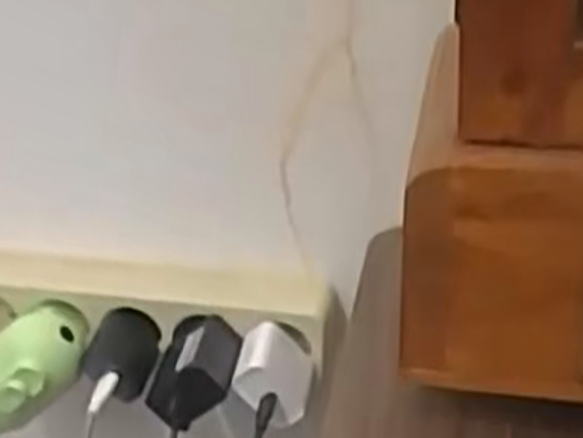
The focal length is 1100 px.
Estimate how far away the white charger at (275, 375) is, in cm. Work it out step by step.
Opposite edges: (242, 345), (307, 403)
Physical size ≈ 5.0 cm
Apparent size = √((307 − 242)² + (403 − 345)²) = 87 px
Distance = focal length × physical size ÷ apparent size = 1100 × 5.0 ÷ 87 = 63.2 cm
